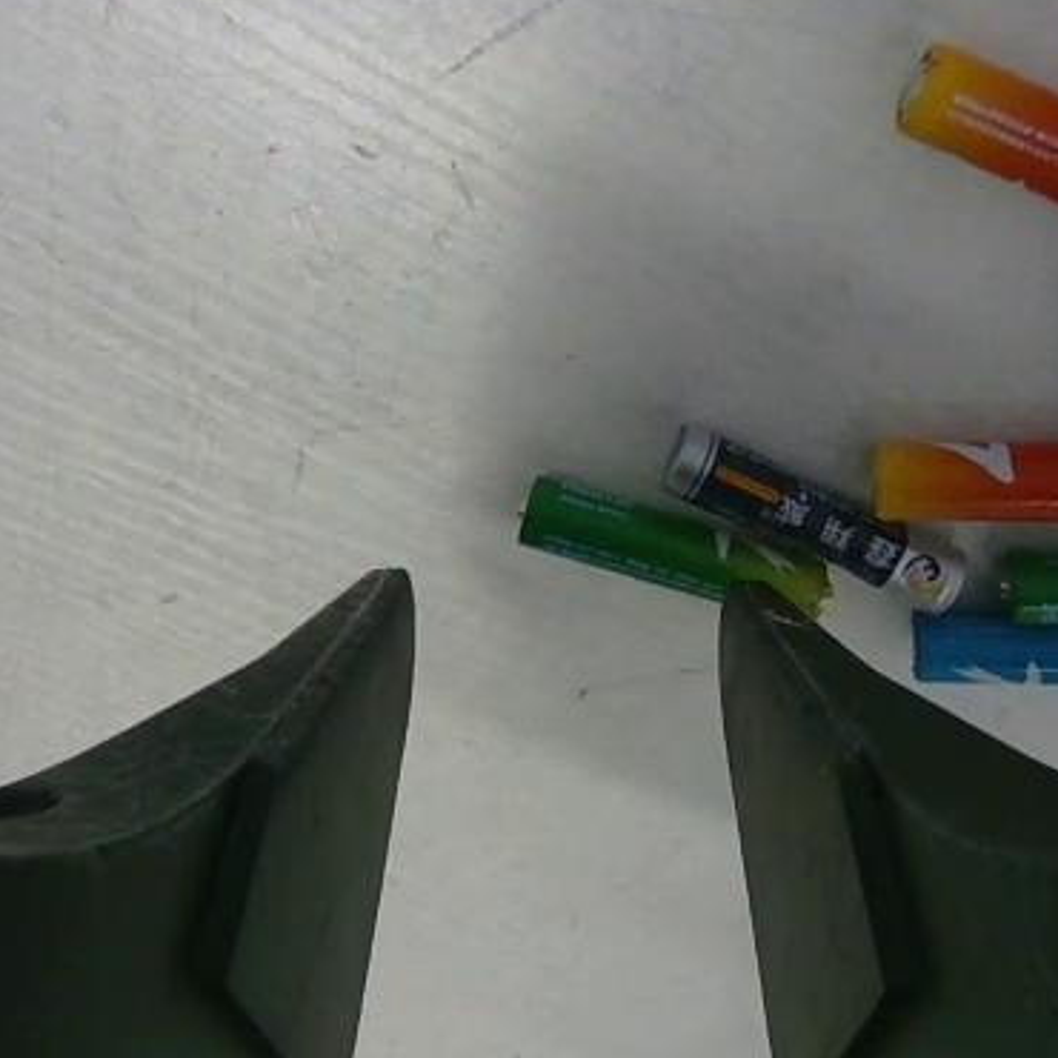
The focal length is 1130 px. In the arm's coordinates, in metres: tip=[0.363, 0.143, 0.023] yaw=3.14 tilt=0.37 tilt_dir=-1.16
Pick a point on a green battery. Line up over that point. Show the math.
Green battery: at (573, 521)
Where the gripper would land: (572, 562)
Offset right in the image ≈ 0.000 m
Offset up in the image ≈ 0.006 m
Image right, in the arm's axes = (cos(yaw), sin(yaw)) = (cos(3.14), sin(3.14)) = (-1.000, 0.002)
Image up, in the arm's axes = (-sin(yaw), cos(yaw)) = (-0.002, -1.000)
Move = offset right * image right + offset up * image up = 0.000 * (-1.000, 0.002) + 0.006 * (-0.002, -1.000) = (0.000, -0.006) m
Goal = tip + move = (0.363, 0.143) + (0.000, -0.006) = (0.363, 0.137) m
Distance to move = sqrt(0.000^2 + (-0.006)^2) = 0.006 m
Lined up before moving (within 0.02 m)? 0.006 < 0.02, so yes
